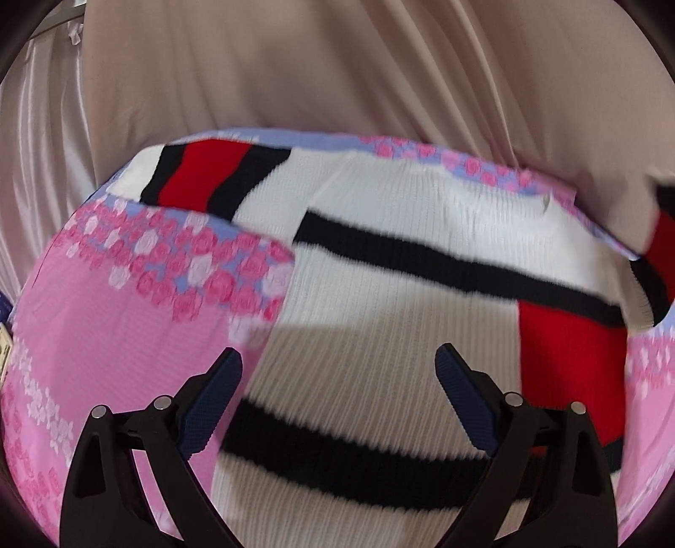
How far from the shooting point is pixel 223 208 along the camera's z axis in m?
0.281

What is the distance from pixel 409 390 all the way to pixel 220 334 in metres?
0.161

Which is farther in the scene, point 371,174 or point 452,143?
point 452,143

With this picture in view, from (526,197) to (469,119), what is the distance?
173 millimetres

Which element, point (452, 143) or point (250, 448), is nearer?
point (250, 448)

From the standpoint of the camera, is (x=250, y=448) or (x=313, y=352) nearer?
(x=250, y=448)

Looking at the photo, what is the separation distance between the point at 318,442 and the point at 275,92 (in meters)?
0.512

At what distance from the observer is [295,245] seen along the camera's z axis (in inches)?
9.79

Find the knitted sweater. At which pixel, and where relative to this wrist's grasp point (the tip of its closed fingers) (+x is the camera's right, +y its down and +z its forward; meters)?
(401, 261), offset (0.060, -0.046, 0.105)

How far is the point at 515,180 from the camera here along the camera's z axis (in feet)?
1.044

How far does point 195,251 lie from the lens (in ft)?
0.808

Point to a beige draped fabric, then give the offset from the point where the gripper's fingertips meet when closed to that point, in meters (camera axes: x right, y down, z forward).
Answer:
(295, 71), offset (-0.071, -0.386, 0.215)

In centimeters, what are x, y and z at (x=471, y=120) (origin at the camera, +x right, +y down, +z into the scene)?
(23.3, -26.7, 34.9)

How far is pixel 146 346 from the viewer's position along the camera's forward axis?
188 mm

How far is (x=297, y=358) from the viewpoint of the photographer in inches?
7.31

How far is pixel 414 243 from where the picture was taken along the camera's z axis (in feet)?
0.815

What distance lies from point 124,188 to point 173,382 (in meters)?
0.354

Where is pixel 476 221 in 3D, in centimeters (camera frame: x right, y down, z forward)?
(15.9, -5.9, 26.1)

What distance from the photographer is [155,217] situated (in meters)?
0.276
